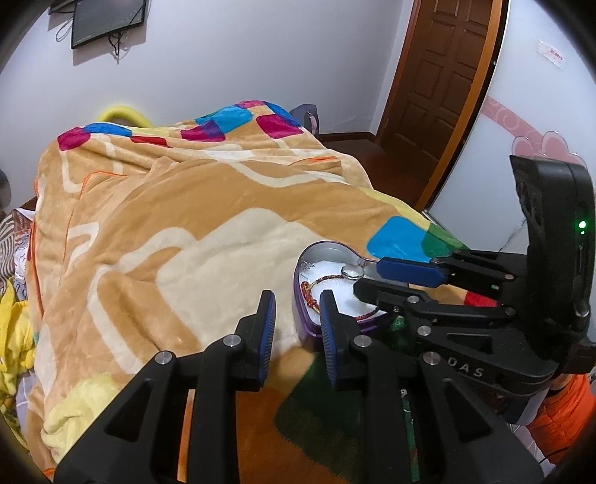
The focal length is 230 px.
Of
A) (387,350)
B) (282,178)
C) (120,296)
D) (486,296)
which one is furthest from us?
(282,178)

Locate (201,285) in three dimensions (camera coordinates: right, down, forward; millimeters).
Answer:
(-89, 42, 196)

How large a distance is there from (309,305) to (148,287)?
0.483 feet

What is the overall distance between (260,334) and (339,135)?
204.7cm

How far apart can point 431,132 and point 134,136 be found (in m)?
1.899

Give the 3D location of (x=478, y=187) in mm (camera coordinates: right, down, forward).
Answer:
(883, -260, 847)

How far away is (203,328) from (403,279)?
16.7cm

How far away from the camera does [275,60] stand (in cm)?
107.3

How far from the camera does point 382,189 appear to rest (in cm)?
148.0

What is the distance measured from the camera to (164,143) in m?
0.467

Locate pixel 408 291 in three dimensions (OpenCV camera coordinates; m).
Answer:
(0.069, 0.032, 0.129)

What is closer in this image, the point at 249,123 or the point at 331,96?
the point at 249,123

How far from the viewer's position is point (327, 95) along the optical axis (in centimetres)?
147.0

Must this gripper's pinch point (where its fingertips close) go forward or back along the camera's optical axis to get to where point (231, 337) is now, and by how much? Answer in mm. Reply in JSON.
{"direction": "back", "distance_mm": 50}

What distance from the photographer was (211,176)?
27.5 centimetres

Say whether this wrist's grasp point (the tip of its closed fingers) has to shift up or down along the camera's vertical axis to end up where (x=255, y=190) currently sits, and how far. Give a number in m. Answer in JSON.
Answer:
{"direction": "up", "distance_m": 0.097}

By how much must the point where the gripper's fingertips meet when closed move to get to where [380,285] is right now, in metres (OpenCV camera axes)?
(0.055, -0.005, 0.014)

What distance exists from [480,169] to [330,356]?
1.195m

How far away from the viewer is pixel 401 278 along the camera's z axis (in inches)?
6.51

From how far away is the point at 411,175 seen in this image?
1713 millimetres

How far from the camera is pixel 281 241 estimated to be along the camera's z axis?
24.8 centimetres

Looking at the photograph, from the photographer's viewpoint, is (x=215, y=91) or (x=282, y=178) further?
(x=215, y=91)

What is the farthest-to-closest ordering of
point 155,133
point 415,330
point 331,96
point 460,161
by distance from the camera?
1. point 331,96
2. point 460,161
3. point 155,133
4. point 415,330

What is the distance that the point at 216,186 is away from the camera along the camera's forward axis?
26.7 centimetres

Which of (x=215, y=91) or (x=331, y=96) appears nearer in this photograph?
(x=215, y=91)

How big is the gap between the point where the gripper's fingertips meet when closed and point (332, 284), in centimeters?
7.1

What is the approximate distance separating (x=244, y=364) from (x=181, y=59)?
1.351m
